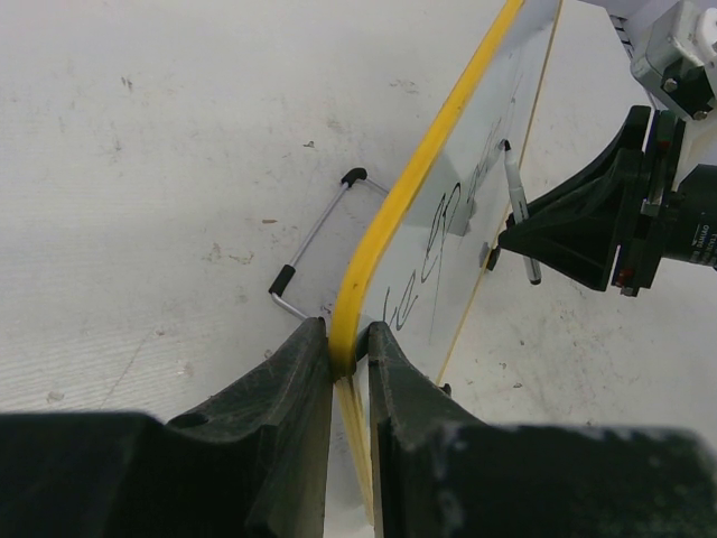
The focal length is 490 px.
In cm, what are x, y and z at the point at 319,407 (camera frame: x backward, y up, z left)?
(-11.0, -3.1, 0.9)

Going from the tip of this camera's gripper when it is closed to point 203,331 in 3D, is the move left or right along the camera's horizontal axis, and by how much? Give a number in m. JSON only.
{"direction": "left", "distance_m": 0.107}

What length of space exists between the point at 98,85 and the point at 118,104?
20 mm

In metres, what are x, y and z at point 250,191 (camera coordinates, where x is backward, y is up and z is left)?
(-0.402, 0.064, 0.089)

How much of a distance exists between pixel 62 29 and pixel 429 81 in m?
0.360

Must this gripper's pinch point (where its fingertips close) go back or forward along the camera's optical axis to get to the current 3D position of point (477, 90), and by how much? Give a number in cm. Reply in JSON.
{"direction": "forward", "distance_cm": 2.4}

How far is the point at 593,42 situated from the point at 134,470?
92.4cm

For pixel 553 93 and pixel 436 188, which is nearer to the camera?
pixel 436 188

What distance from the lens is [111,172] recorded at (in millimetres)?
355

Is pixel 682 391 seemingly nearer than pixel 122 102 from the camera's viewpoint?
No

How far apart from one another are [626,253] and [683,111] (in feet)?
0.299

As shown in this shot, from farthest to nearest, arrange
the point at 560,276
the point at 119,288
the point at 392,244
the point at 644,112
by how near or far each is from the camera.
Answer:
the point at 560,276
the point at 119,288
the point at 644,112
the point at 392,244

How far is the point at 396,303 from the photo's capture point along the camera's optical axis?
16.2 centimetres

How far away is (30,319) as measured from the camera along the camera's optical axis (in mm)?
301

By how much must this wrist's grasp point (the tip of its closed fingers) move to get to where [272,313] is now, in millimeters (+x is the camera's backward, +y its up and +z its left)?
(-225, -15, 62)

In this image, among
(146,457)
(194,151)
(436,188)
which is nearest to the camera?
(146,457)

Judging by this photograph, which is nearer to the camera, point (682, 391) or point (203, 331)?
point (203, 331)

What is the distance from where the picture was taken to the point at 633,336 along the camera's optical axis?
1.856 ft

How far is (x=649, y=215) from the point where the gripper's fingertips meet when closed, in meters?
0.201

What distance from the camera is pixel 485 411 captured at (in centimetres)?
43.2

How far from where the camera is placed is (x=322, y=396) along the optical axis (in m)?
0.113

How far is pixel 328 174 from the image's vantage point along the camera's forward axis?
444mm

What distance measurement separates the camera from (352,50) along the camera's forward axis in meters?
0.515

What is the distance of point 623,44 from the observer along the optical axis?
877 mm

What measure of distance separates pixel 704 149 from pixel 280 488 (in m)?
0.262

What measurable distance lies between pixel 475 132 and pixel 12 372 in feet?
0.964

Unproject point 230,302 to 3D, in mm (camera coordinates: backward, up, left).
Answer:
(-362, -25, 95)
